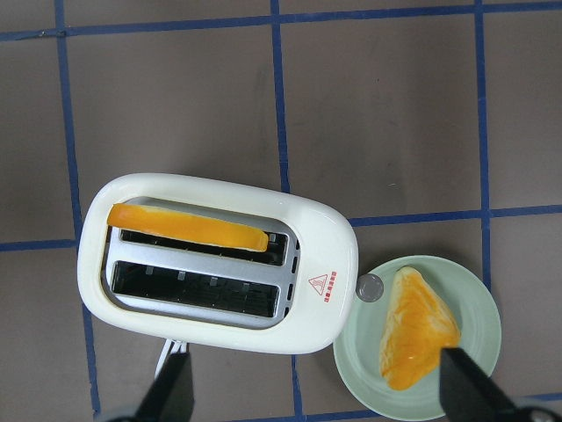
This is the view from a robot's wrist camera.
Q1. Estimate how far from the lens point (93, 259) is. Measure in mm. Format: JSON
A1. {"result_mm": 313}

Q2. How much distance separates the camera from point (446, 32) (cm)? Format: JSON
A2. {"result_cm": 47.6}

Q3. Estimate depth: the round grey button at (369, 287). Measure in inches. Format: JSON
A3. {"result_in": 13.6}

